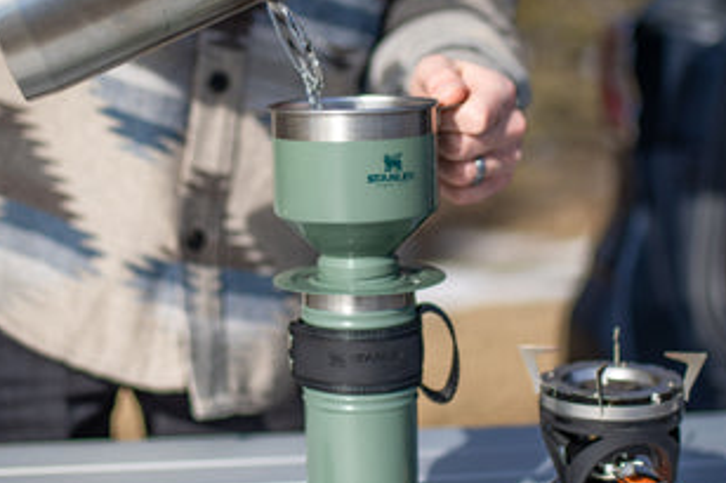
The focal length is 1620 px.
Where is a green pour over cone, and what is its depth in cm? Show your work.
Pixel: (354, 177)
Endpoints: (354, 281), (359, 95)
Size in pixels = √((359 - 354)² + (281 - 95)²) = 186 px
True size ≈ 11.1 cm
Distance from the camera = focal length × true size / size in pixels = 1620 × 11.1 / 186 = 96.7 cm
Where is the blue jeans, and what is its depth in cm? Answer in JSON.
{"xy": [27, 382], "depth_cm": 133.0}
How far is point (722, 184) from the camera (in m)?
1.814
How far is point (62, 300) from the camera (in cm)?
130.9
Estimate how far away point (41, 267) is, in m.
1.310
